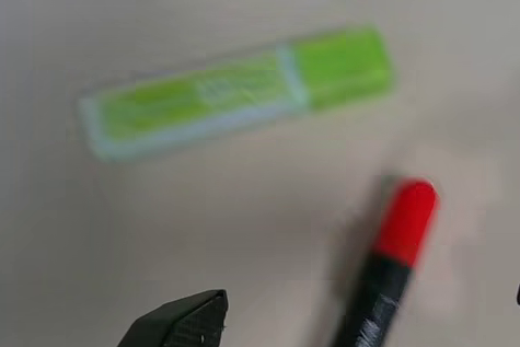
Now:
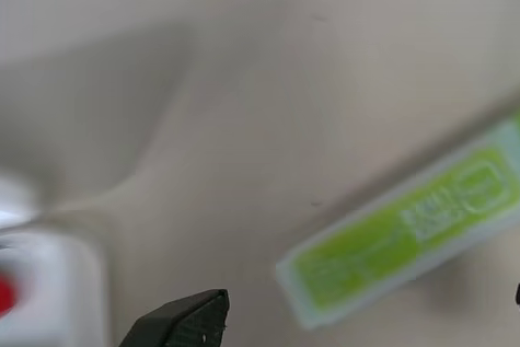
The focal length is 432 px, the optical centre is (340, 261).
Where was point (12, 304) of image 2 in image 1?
out of view
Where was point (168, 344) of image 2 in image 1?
on the gripper
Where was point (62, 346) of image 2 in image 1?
out of view
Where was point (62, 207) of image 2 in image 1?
out of view
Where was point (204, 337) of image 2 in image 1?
on the gripper
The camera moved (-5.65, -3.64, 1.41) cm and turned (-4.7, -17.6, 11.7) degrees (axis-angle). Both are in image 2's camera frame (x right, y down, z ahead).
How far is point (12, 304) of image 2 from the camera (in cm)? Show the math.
Same point in image 1: out of view, so can't triangulate
Estimated depth ~ 13.0 cm
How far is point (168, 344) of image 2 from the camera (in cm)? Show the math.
Same point in image 1: it moves with the camera, so can't triangulate
Estimated depth ~ 6.8 cm
